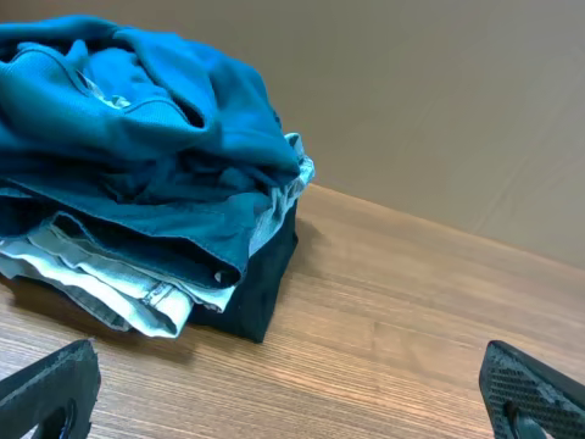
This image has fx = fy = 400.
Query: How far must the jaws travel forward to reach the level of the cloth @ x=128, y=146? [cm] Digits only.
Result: 18.4
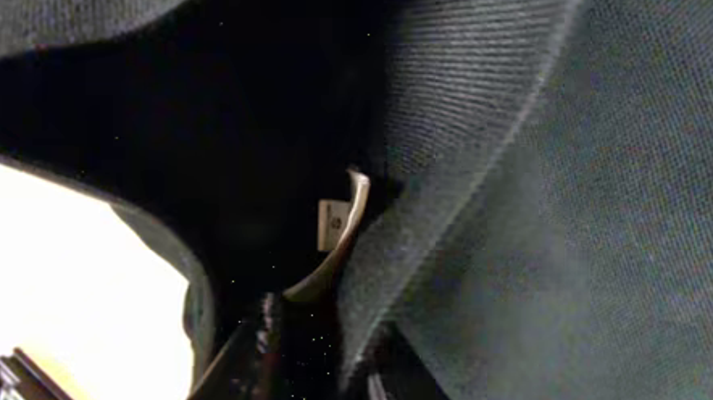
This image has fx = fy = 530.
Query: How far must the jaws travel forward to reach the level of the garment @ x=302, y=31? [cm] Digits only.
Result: 5.5
